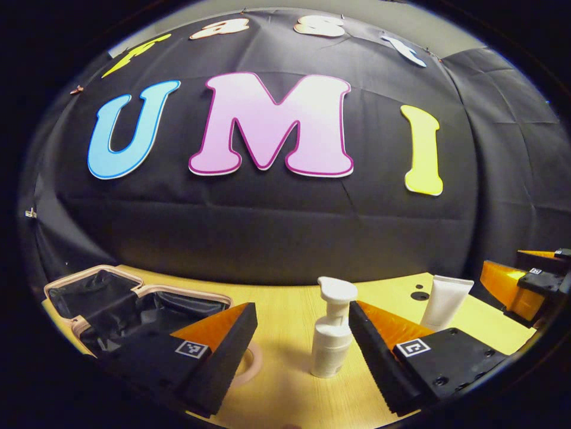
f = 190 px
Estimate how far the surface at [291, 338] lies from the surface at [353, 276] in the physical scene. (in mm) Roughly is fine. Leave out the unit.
281
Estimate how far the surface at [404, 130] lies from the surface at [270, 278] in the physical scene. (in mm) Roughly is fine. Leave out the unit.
578
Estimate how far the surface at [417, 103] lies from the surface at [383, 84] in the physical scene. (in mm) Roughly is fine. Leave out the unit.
131
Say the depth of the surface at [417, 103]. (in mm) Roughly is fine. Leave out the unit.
388
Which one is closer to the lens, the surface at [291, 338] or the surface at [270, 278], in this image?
surface at [291, 338]
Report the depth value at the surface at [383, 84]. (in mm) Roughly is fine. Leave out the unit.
373
